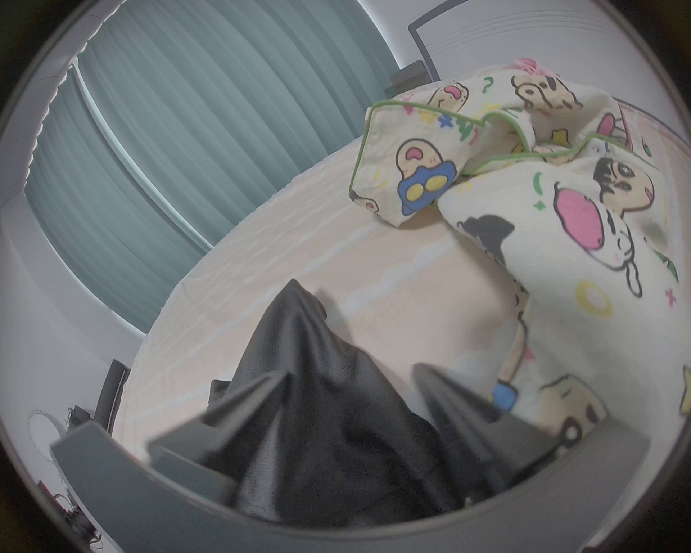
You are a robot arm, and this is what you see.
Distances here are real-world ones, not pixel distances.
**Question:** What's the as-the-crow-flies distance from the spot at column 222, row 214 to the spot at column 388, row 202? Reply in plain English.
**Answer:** The spot at column 222, row 214 and the spot at column 388, row 202 sit about 1362 millimetres from each other.

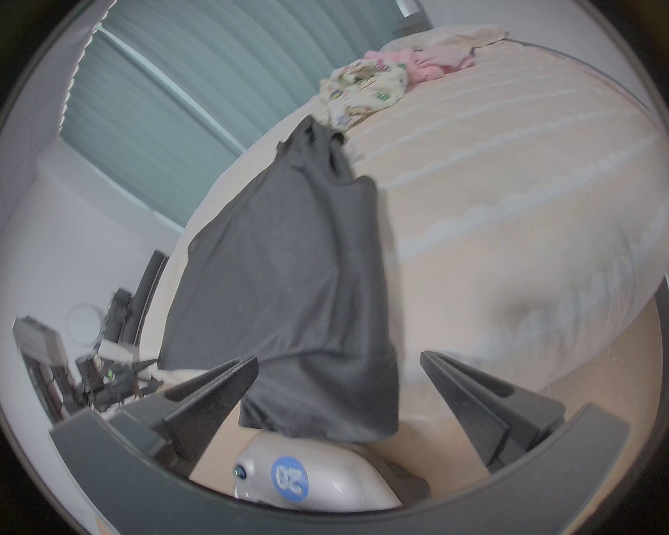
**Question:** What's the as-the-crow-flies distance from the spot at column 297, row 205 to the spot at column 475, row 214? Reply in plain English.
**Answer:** The spot at column 297, row 205 and the spot at column 475, row 214 sit about 197 millimetres from each other.

